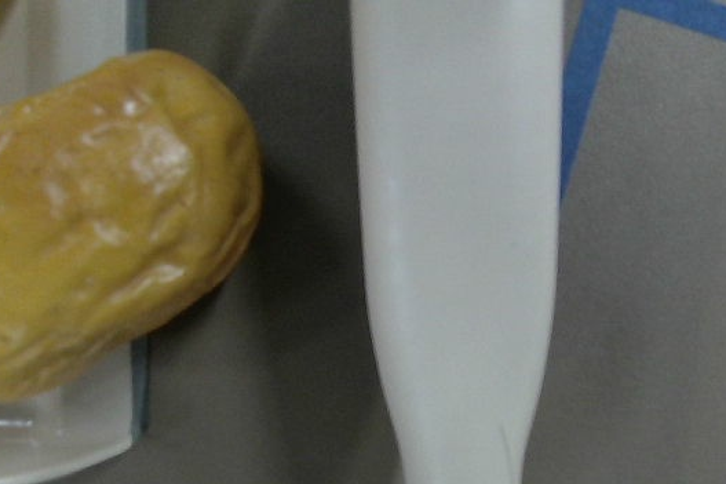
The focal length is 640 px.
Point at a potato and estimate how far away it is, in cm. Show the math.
Pixel: (113, 185)
Edge pixels: (37, 96), (140, 334)
Apparent size = √((140 − 37)² + (334 − 96)²) = 259 px
True size ≈ 5.4 cm
Depth = focal length × true size / apparent size = 640 × 5.4 / 259 = 13.3 cm
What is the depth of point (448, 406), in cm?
11.3
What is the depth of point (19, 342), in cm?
12.9
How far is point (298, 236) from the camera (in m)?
0.180
